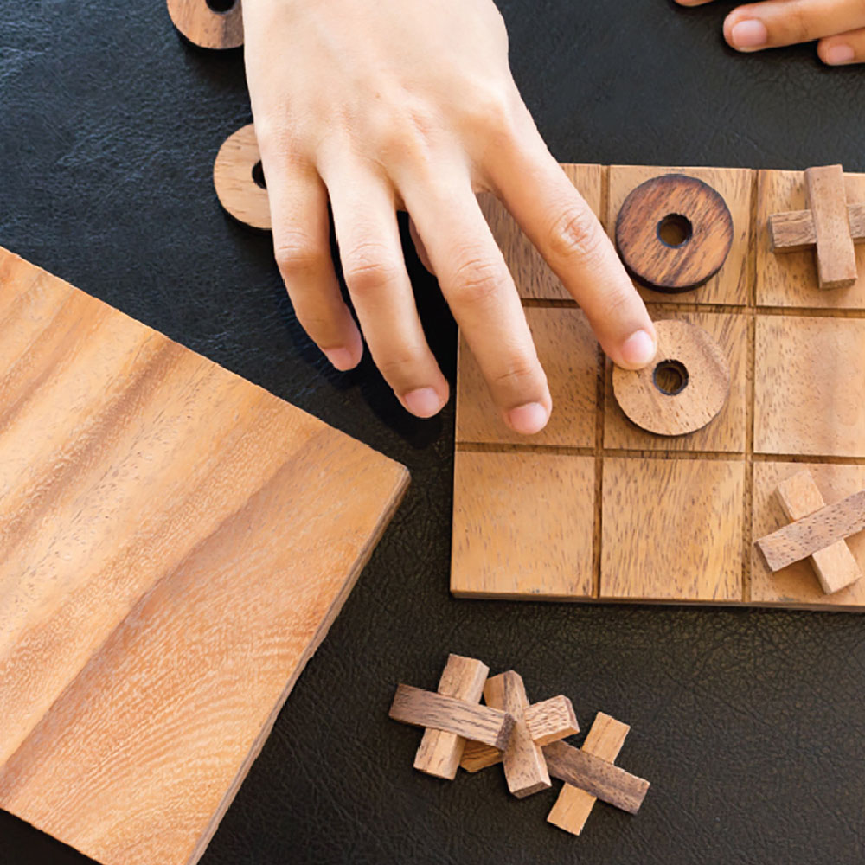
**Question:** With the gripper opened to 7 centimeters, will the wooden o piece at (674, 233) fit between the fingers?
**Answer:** yes

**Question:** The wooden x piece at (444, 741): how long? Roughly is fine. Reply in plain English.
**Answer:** It's 4 centimeters long.

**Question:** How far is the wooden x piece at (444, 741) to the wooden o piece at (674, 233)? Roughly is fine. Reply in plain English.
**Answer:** About 18 centimeters apart.

